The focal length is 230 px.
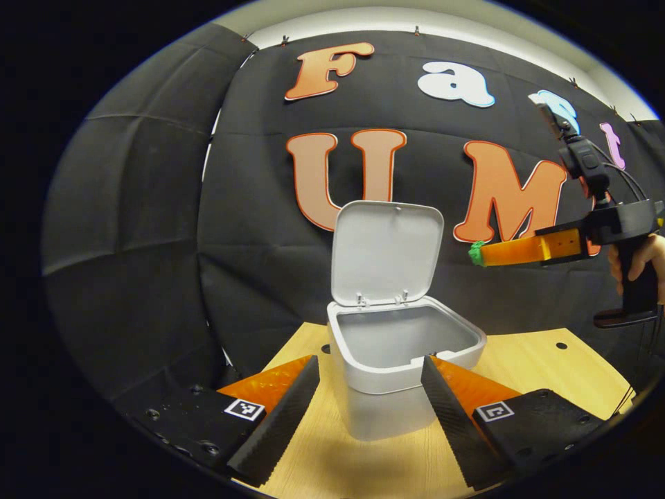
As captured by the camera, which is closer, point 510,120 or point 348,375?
point 348,375

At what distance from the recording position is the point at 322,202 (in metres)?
0.598

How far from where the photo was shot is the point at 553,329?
20.65 inches

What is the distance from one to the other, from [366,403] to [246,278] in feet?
1.952

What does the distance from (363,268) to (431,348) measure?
0.845 ft

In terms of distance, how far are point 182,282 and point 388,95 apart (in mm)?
867

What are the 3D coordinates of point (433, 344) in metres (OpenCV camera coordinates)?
(0.205, 0.230, 0.394)

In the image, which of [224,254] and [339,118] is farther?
[224,254]

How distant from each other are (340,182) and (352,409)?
0.566 m

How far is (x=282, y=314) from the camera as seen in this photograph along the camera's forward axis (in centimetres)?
77.4

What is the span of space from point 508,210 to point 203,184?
914mm

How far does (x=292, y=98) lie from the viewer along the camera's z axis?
535 mm

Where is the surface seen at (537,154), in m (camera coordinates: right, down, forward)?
(0.583, -0.339, 0.383)

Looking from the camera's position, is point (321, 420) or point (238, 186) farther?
point (238, 186)

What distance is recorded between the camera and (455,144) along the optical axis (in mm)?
459

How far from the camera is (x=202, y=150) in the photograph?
56.6cm

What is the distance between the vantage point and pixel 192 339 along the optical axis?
58.5 cm

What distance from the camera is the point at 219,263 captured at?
26.62 inches

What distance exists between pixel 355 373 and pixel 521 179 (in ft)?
2.171

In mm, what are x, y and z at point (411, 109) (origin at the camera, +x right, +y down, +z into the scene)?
(193, -437, 465)

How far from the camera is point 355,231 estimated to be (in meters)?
0.355

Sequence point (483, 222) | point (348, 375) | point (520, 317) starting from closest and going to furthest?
1. point (348, 375)
2. point (483, 222)
3. point (520, 317)

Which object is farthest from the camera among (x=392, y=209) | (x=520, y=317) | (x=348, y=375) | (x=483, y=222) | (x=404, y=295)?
(x=520, y=317)
